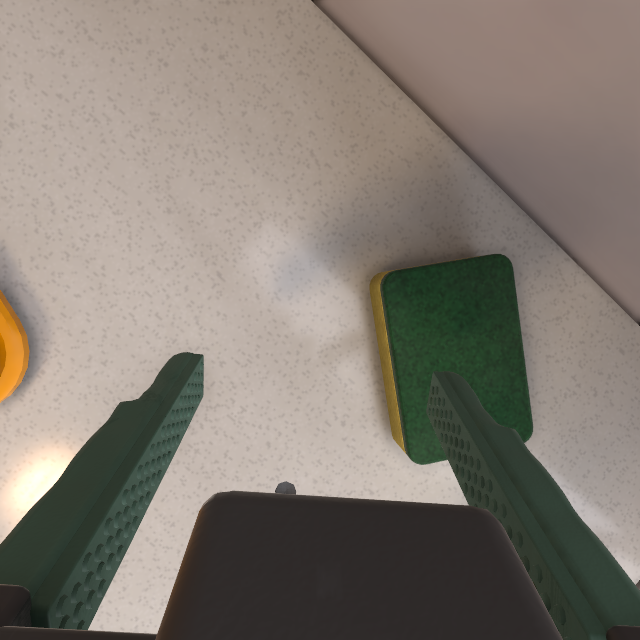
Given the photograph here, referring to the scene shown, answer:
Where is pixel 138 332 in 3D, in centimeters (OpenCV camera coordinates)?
(-9.2, 0.6, 23.4)

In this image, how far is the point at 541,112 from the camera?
0.612 ft

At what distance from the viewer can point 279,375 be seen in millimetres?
244

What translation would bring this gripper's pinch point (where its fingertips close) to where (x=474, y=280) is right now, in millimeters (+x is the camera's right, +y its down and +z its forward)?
(74, -42, 52)

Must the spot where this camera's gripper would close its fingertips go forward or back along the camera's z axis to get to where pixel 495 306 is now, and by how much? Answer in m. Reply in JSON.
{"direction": "forward", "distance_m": 0.054}

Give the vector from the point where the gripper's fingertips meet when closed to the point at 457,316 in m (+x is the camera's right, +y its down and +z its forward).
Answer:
(0.066, -0.025, 0.052)

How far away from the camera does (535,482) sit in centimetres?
10.6

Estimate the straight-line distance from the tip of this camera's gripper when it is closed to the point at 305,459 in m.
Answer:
0.097

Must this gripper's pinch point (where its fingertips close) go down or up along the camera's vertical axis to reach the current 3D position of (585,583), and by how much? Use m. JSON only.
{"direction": "down", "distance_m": 0.022}

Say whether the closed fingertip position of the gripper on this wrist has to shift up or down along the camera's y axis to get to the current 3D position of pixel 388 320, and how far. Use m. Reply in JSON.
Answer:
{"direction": "up", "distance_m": 0.023}

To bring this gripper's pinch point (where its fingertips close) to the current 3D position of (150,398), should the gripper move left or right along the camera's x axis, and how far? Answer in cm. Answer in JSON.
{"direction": "left", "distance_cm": 4.6}

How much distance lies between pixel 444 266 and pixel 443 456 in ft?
0.299

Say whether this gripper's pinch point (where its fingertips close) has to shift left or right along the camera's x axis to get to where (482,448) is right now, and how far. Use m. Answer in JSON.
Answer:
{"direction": "right", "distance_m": 0.043}

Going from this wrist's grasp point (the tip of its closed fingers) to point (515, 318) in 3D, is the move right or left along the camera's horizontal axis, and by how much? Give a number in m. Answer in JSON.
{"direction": "right", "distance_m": 0.095}

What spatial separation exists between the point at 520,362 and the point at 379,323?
2.77 inches

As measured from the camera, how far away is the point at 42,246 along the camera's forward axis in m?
0.226

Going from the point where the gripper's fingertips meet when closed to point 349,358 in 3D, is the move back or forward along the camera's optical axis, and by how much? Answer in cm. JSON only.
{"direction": "forward", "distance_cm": 8.0}

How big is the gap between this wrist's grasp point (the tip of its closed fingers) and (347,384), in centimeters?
8.4

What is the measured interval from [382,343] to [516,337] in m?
0.064

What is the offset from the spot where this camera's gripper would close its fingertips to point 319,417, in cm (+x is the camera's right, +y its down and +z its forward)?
(0.1, 2.9, 8.1)
